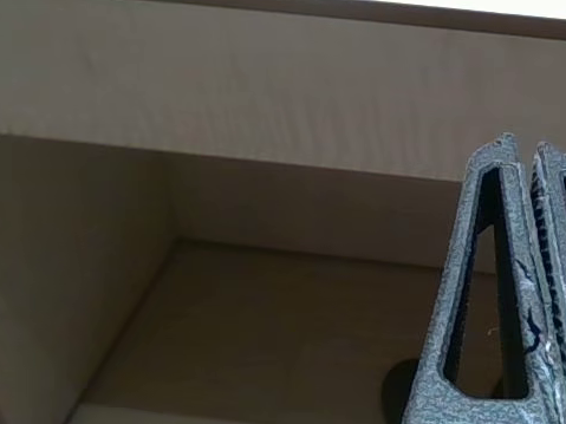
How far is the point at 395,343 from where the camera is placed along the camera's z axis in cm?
129.6

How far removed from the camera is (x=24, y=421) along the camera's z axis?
3.745 feet

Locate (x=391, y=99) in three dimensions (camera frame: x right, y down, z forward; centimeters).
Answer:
(9.0, -9.4, 63.3)

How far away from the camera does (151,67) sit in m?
0.687

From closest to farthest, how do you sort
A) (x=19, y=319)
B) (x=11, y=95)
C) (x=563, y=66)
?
1. (x=563, y=66)
2. (x=11, y=95)
3. (x=19, y=319)

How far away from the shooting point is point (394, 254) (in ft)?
4.694

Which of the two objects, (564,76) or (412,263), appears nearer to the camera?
(564,76)

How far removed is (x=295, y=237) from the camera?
4.839 feet

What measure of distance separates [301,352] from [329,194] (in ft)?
0.930

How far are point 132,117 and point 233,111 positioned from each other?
0.314 ft

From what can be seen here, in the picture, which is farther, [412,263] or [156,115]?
[412,263]

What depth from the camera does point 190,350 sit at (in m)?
1.337

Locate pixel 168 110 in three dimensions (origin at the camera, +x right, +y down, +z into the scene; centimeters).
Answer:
(-9.6, -9.0, 71.1)

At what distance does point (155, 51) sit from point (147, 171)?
0.725 metres

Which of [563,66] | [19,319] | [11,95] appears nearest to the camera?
[563,66]

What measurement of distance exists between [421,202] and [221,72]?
2.426 ft

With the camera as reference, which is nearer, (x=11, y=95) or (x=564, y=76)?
(x=564, y=76)

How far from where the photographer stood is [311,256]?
147.5 centimetres

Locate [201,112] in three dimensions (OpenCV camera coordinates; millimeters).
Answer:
(-68, -87, 700)

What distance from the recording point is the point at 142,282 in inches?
56.36

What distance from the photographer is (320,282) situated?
4.670ft

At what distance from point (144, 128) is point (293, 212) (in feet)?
2.381

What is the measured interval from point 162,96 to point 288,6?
0.152 m
